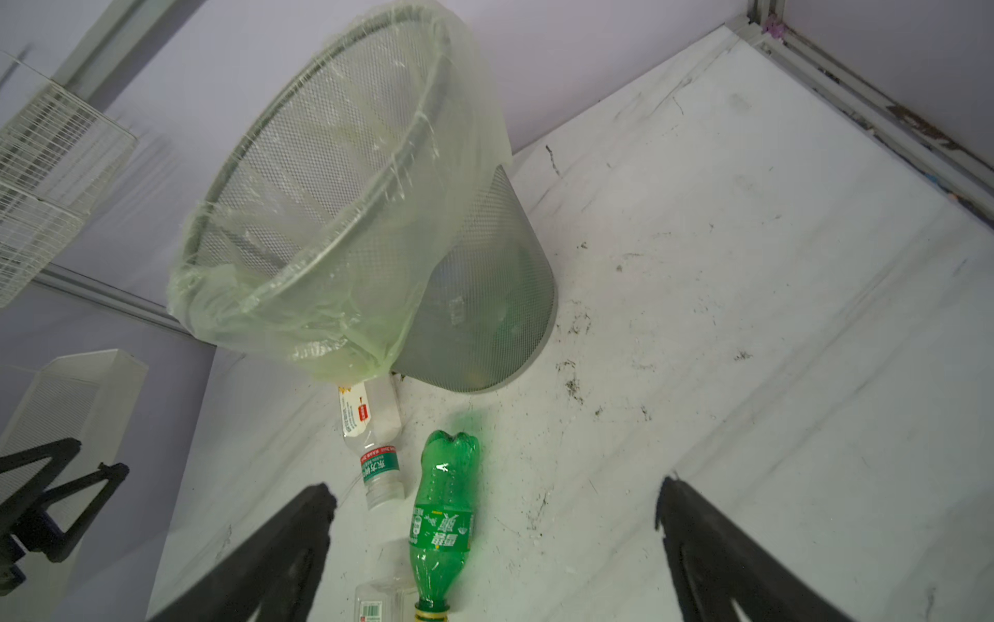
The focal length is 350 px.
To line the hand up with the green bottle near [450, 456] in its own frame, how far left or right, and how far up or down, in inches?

left by 1.7in; down by 7.9in

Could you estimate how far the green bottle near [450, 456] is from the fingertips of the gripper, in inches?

11.0in

